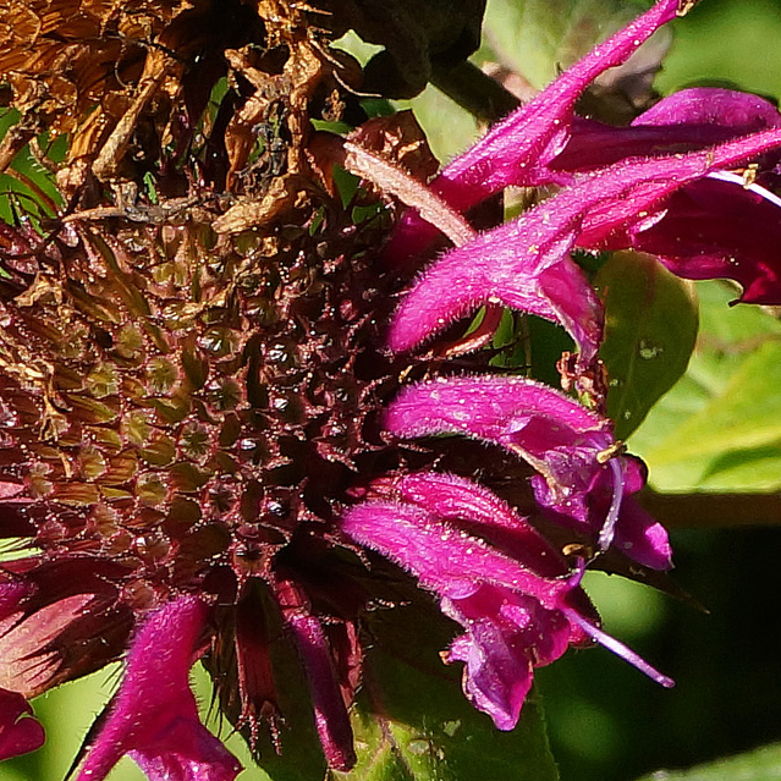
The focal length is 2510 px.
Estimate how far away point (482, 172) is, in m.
0.149
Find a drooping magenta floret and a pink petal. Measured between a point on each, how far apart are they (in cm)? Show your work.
Drooping magenta floret: pixel (483, 582), depth ≈ 14.0 cm
Pink petal: pixel (164, 759), depth ≈ 14.5 cm
Gap in the image plane ≈ 2.1 cm
Depth gap = 14.5 - 14.0 = 0.5 cm
Distance = √(gap in the image plane² + depth gap²) = √(2.1² + 0.5²) = 2.2 cm
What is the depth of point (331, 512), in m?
0.150
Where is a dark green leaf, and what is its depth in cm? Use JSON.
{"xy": [428, 779], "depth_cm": 15.5}
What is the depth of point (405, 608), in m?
0.153
